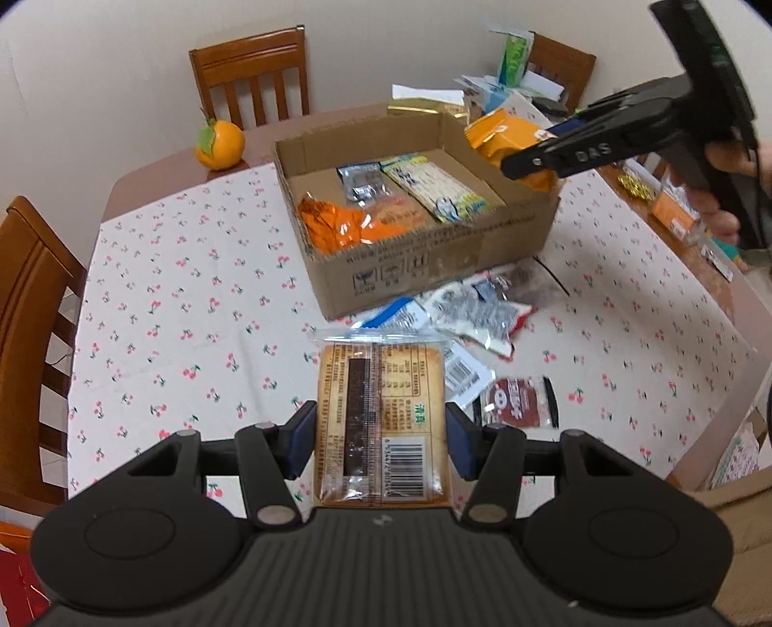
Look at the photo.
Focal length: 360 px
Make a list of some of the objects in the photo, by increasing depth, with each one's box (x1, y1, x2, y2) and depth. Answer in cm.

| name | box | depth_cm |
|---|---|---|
| dark red snack packet | [482, 377, 558, 428] | 26.5 |
| cardboard box | [274, 114, 559, 319] | 28.3 |
| floral tablecloth | [68, 164, 748, 495] | 32.3 |
| orange fruit | [195, 119, 245, 170] | 44.3 |
| wooden chair | [189, 25, 309, 129] | 84.2 |
| wooden chair | [529, 33, 596, 115] | 101.6 |

